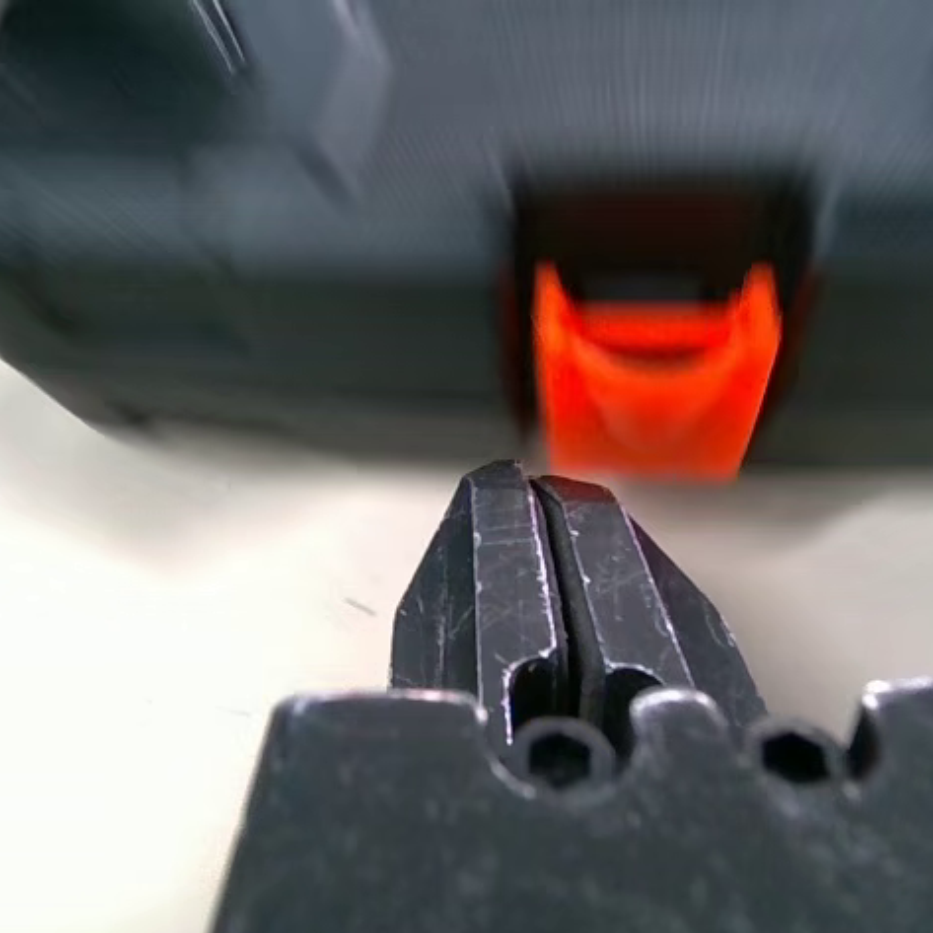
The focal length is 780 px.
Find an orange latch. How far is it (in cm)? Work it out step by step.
Location: (647, 385)
Endpoints: (537, 371), (770, 371)
Apparent size = 770 − 537 = 233 px
Real size ≈ 2.7 cm
Depth = focal length × real size ÷ apparent size = 780 × 2.7 ÷ 233 = 9.0 cm
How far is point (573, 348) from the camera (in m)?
0.087
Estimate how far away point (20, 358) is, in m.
0.123
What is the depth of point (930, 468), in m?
0.114
